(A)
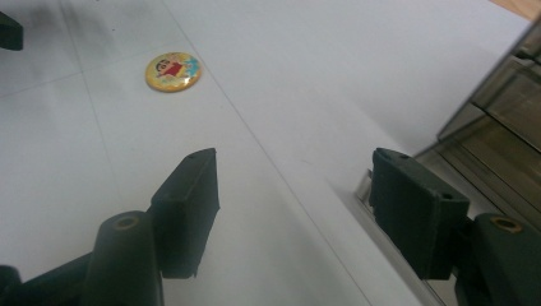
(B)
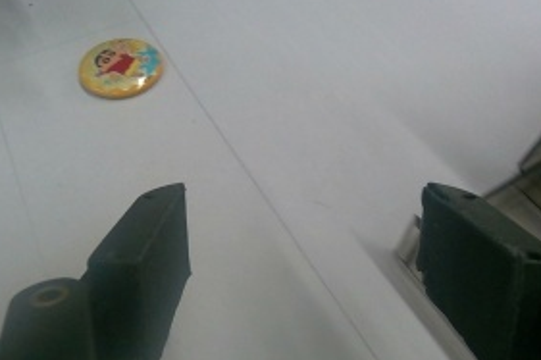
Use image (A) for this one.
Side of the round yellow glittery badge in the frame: left.
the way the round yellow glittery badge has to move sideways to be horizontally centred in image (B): right.
